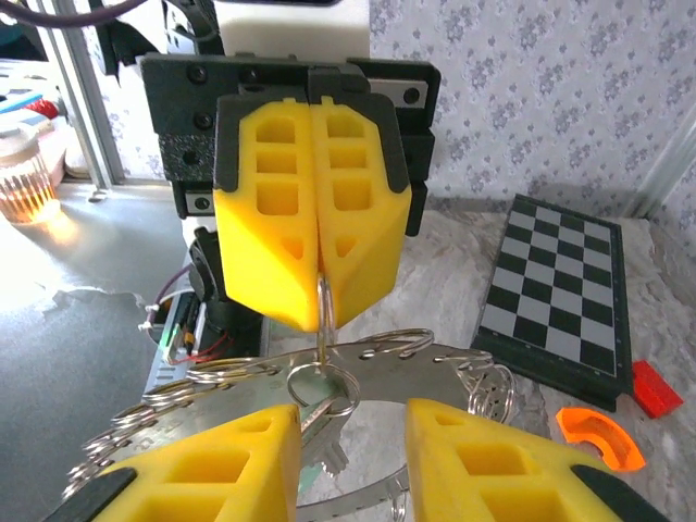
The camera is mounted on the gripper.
> Does point <82, 303> fall at a range of less than 40 cm from the camera? Yes or no?
No
> When you look at this photo, can you tell me which of the two, point <71, 206> or point <517, 465>, is positioned farther away from the camera that took it?
Point <71, 206>
> How far back from the lens is point <210, 179>? No need to be exact.
16 cm
> From this vantage point, how far off is point <321, 172>? No need to be exact.
11 cm
